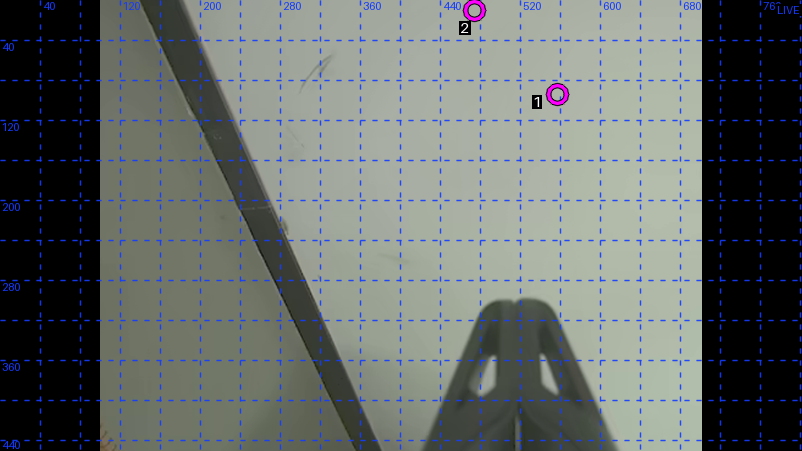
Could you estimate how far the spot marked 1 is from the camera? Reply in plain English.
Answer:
It's 0.628m away.
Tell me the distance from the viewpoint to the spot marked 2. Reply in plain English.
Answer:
Maybe 0.610m.
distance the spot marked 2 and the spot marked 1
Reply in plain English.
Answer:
Roughly 0.123m.
